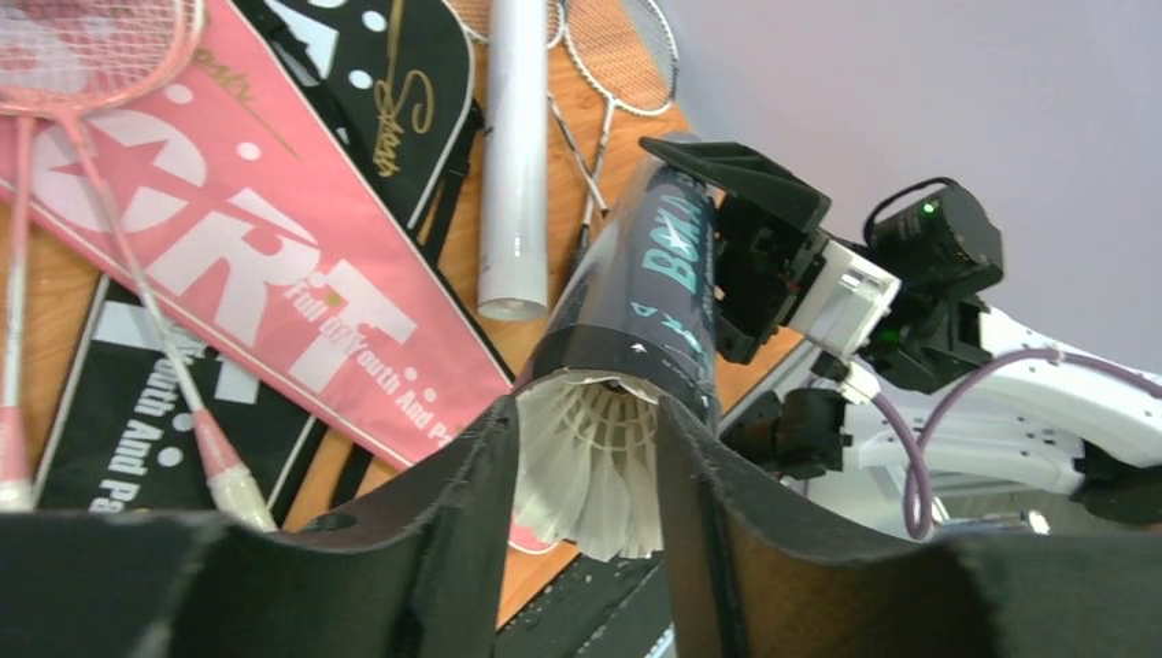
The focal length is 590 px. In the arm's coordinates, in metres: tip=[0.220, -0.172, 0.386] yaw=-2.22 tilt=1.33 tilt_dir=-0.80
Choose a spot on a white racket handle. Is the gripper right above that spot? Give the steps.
White racket handle: at (236, 492)
Going straight down, the gripper lands at: (322, 514)
Gap right in the image ~ -0.057 m
Gap up in the image ~ 0.009 m
Image right, in the arm's axes = (cos(yaw), sin(yaw)) = (cos(-2.22), sin(-2.22)) = (-0.605, -0.797)
Image up, in the arm's axes = (-sin(yaw), cos(yaw)) = (0.797, -0.605)
Move = gap right * image right + gap up * image up = -0.057 * (-0.605, -0.797) + 0.009 * (0.797, -0.605) = (0.042, 0.040) m
New position = tip + move = (0.220, -0.172) + (0.042, 0.040) = (0.262, -0.132) m
Length of the move = sqrt(0.042**2 + 0.040**2) = 0.058 m
Lined up (within 0.02 m)? 0.058 >= 0.02, so no
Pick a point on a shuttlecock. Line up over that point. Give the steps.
Shuttlecock: at (587, 479)
Going straight down, the gripper lands at: (322, 514)
Gap right in the image ~ 0.019 m
Gap up in the image ~ -0.013 m (measured parallel to the ground, though from here the point appears above the landing spot)
Image right, in the arm's axes = (cos(yaw), sin(yaw)) = (cos(-2.22), sin(-2.22)) = (-0.605, -0.797)
Image up, in the arm's axes = (-sin(yaw), cos(yaw)) = (0.797, -0.605)
Move = gap right * image right + gap up * image up = 0.019 * (-0.605, -0.797) + (-0.013) * (0.797, -0.605) = (-0.022, -0.007) m
New position = tip + move = (0.220, -0.172) + (-0.022, -0.007) = (0.198, -0.179) m
Length of the move = sqrt((-0.022)**2 + (-0.007)**2) = 0.023 m
Lined up before moving (within 0.02 m)? 0.023 >= 0.02, so no
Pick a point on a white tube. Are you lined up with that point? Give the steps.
White tube: at (514, 213)
Going straight down, the gripper lands at: (322, 514)
Gap right in the image ~ 0.116 m
Gap up in the image ~ 0.279 m
Image right, in the arm's axes = (cos(yaw), sin(yaw)) = (cos(-2.22), sin(-2.22)) = (-0.605, -0.797)
Image up, in the arm's axes = (-sin(yaw), cos(yaw)) = (0.797, -0.605)
Move = gap right * image right + gap up * image up = 0.116 * (-0.605, -0.797) + 0.279 * (0.797, -0.605) = (0.152, -0.261) m
New position = tip + move = (0.220, -0.172) + (0.152, -0.261) = (0.372, -0.433) m
Length of the move = sqrt(0.152**2 + (-0.261)**2) = 0.302 m
Lined up (within 0.02 m)? 0.302 >= 0.02, so no
